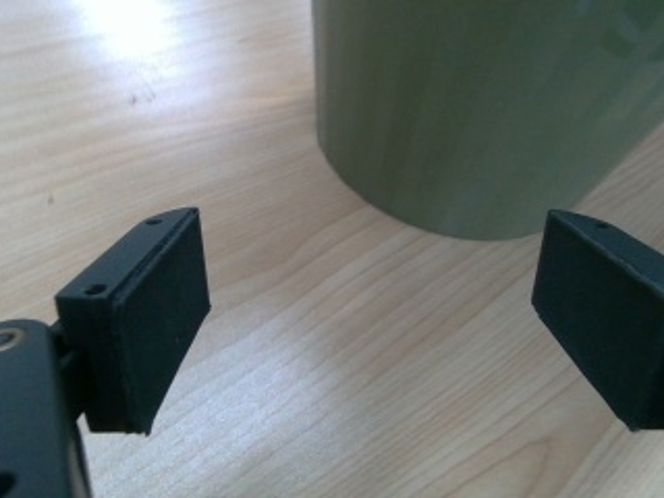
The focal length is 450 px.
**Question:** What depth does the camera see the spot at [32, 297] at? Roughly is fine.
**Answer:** That's 19 cm.

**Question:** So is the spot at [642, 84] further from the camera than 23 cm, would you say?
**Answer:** No

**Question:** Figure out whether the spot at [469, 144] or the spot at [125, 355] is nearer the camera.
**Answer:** The spot at [125, 355] is nearer.

